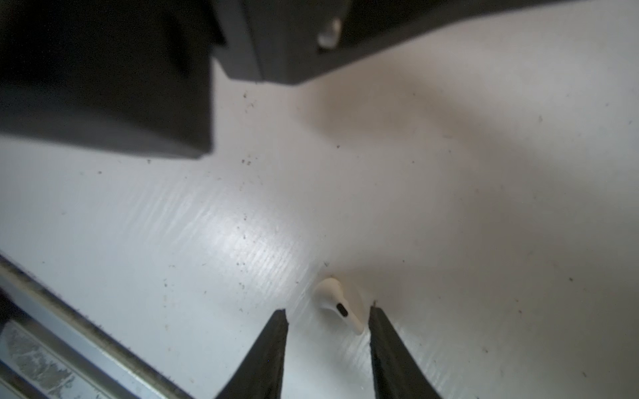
forward end effector travel left to the earbud at [329, 290] (centimetres) = 2.3
TCP lateral offset to the earbud at [329, 290] (centimetres; use signs: + is right) = 0.2
